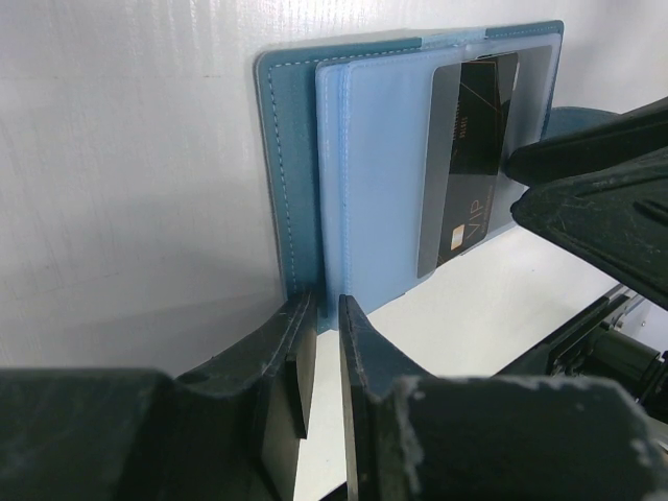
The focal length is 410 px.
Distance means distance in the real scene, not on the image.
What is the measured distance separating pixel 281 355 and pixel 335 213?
0.192 ft

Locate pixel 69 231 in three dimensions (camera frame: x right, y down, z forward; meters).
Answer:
(-0.063, -0.005, 0.095)

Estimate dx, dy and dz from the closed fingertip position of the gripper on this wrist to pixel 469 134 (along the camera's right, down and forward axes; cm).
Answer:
(5.6, -6.4, 1.1)

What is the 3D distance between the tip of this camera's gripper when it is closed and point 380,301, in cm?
2.8

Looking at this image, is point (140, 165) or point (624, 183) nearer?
point (140, 165)

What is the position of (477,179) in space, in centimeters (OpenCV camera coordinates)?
(6.0, -3.3, 17.7)

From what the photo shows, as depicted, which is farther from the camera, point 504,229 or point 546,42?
point 504,229

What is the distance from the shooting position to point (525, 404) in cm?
3.2

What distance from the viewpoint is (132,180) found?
0.099 metres

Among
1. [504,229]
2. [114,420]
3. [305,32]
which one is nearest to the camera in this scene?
[114,420]

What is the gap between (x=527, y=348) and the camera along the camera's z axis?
1.130ft

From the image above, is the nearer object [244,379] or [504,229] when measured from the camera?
[244,379]

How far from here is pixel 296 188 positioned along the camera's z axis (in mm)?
126

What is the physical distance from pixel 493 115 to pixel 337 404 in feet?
0.481

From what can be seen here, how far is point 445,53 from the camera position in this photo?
0.134 m

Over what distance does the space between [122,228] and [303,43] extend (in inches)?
2.71

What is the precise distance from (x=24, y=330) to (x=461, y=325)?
0.213 meters

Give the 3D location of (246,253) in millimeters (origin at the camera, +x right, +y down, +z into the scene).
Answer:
(-29, 0, 128)

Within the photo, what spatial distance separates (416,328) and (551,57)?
0.142 metres

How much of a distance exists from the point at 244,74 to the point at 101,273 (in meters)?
0.063

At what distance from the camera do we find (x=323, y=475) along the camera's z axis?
0.215 metres

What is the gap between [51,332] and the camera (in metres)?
0.101

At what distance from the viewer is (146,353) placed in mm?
120

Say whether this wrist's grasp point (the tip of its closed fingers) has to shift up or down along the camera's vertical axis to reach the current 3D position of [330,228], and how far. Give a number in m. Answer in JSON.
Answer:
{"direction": "up", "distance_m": 0.025}

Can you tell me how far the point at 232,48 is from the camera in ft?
0.331

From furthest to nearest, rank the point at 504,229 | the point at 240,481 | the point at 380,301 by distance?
the point at 504,229, the point at 380,301, the point at 240,481

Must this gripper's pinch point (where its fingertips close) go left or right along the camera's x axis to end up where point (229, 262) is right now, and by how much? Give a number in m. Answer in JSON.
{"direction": "left", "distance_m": 0.029}
